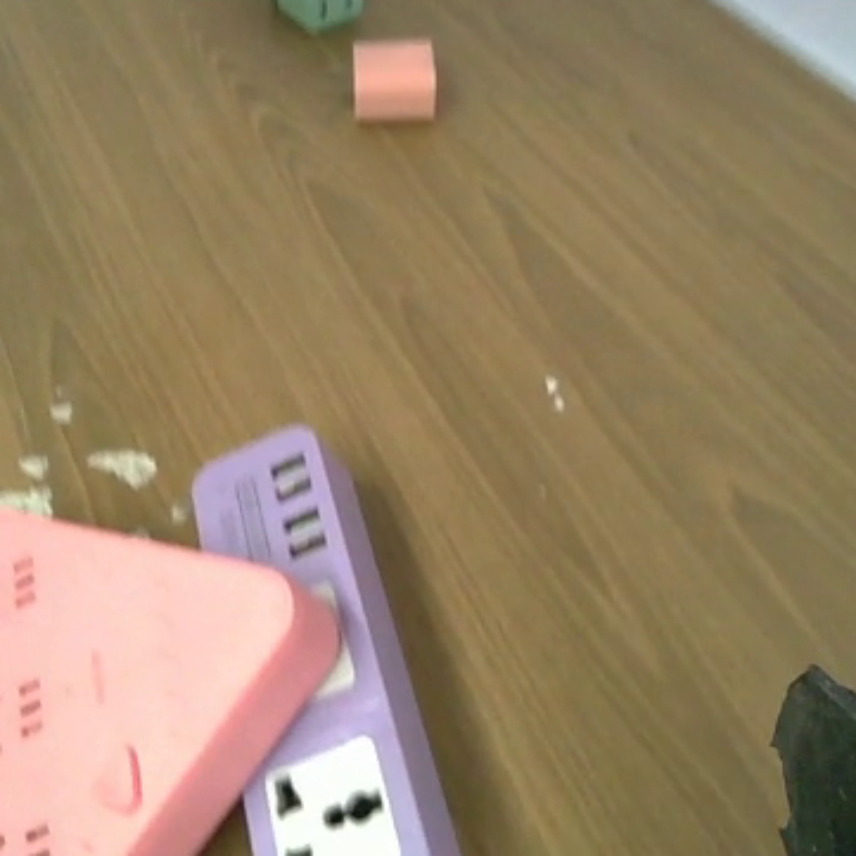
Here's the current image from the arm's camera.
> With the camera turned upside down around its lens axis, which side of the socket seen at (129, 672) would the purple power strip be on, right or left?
left
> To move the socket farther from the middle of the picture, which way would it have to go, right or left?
left
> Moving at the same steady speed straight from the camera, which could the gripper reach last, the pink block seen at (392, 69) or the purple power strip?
the pink block
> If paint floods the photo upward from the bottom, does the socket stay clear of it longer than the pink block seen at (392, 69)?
no
